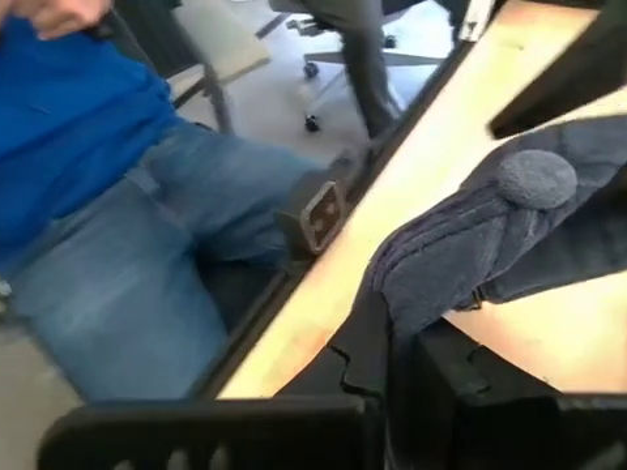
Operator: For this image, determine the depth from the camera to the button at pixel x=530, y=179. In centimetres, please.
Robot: Around 10.0 centimetres.
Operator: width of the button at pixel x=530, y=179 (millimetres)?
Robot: That'd be about 18 millimetres.
